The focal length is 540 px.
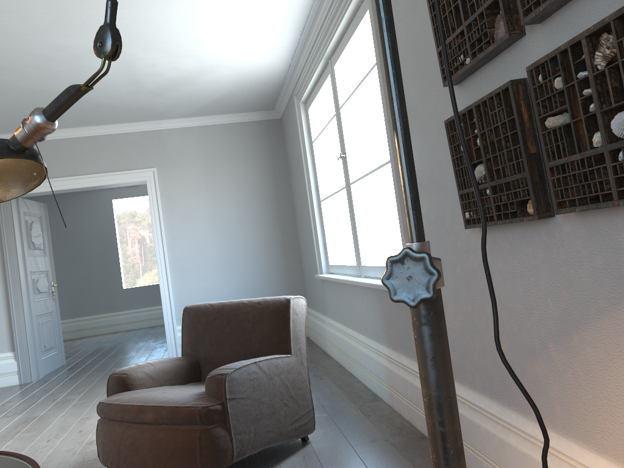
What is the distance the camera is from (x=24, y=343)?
5.92 meters

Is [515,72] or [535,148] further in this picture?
[515,72]

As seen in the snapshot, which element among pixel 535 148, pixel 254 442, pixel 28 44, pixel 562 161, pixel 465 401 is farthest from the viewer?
pixel 28 44

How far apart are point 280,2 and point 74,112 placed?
9.43ft

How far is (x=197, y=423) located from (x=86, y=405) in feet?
8.66

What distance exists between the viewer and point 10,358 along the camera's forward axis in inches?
232

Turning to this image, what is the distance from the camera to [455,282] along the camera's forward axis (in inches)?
90.2

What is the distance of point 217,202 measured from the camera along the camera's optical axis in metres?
6.38

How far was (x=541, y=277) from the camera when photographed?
1674mm

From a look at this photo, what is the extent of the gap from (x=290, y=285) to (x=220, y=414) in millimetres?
4149

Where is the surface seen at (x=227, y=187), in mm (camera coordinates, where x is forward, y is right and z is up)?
(6415, -1002, 505)

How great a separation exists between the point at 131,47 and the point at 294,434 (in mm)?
3075

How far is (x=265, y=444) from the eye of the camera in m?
2.54

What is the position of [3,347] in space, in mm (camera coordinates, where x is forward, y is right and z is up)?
(5900, -3363, -1273)

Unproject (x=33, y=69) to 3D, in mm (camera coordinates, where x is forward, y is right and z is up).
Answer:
(4281, -2209, 1278)

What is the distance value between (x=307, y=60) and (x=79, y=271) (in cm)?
707

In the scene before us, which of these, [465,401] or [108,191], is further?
[108,191]

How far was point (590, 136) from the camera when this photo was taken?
130cm

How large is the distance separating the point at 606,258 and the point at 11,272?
20.0 ft

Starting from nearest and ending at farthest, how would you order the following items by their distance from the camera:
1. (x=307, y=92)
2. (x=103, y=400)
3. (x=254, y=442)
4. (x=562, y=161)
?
(x=562, y=161) → (x=254, y=442) → (x=103, y=400) → (x=307, y=92)

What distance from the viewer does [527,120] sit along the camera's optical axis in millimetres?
1569

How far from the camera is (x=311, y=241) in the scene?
5.58 metres

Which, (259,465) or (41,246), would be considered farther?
(41,246)
